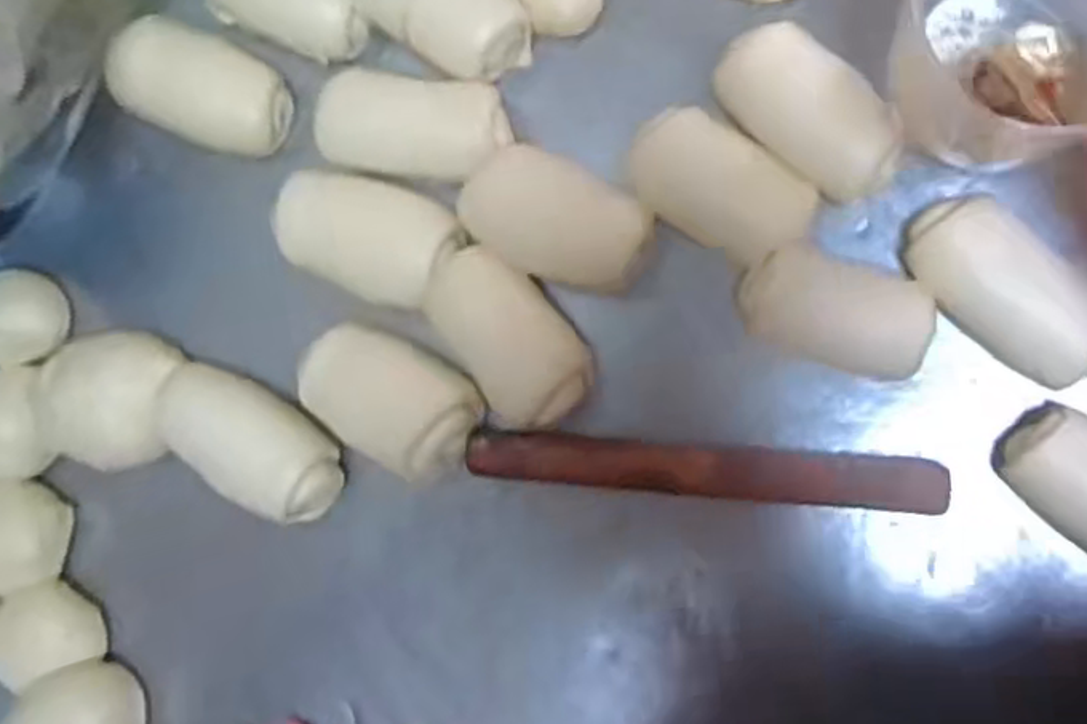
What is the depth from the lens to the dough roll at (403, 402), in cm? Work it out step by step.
Edge pixels: (303, 353), (467, 446)
True size across the view: about 9.8 cm
Size in pixels = sqrt((467 - 303)^2 + (446 - 353)^2) = 189 px
Focal length: about 1020 px
Depth = focal length * true size / size in pixels = 1020 * 9.8 / 189 = 52.9 cm
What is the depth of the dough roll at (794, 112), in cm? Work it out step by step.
Edge pixels: (730, 44), (889, 175)
True size across the view: about 10.6 cm
Size in pixels = sqrt((889 - 730)^2 + (175 - 44)^2) = 206 px
Depth = focal length * true size / size in pixels = 1020 * 10.6 / 206 = 52.5 cm
